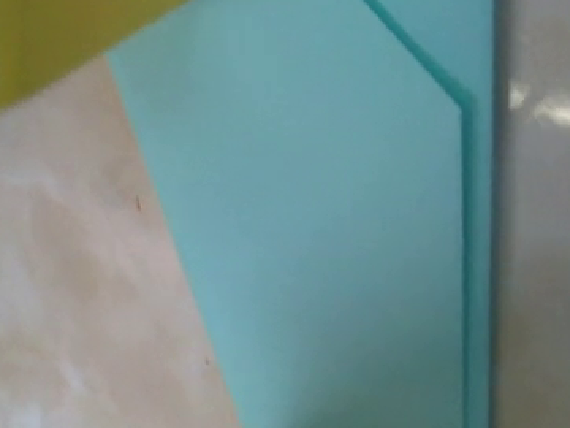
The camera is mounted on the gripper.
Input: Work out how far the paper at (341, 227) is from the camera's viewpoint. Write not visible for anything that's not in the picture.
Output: About 0.078 meters
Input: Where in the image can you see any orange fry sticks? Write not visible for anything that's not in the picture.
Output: not visible
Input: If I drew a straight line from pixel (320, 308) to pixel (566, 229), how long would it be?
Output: About 0.031 meters
